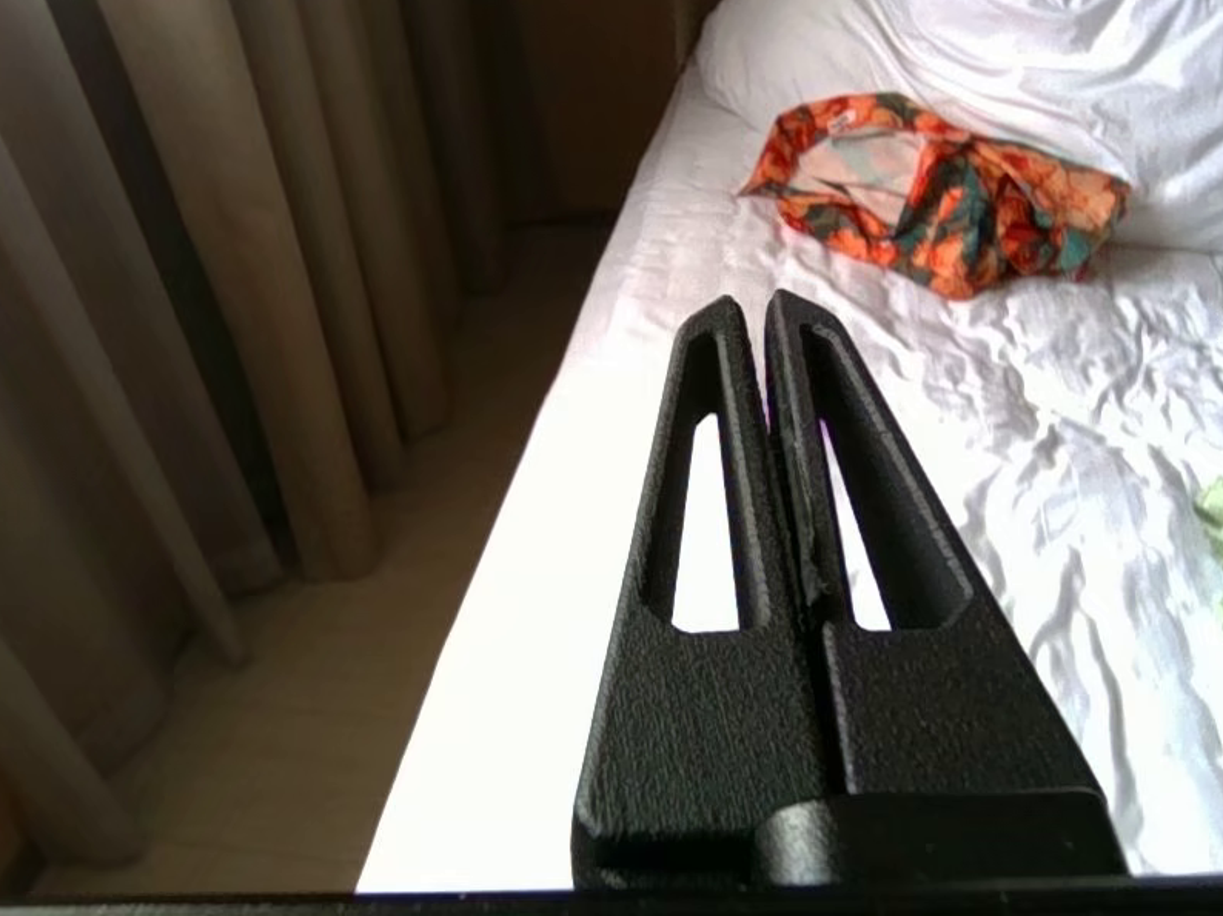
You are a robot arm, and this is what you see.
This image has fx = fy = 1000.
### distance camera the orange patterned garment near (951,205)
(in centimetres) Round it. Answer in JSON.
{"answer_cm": 110}

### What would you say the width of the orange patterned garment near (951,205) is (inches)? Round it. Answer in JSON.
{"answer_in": 7}

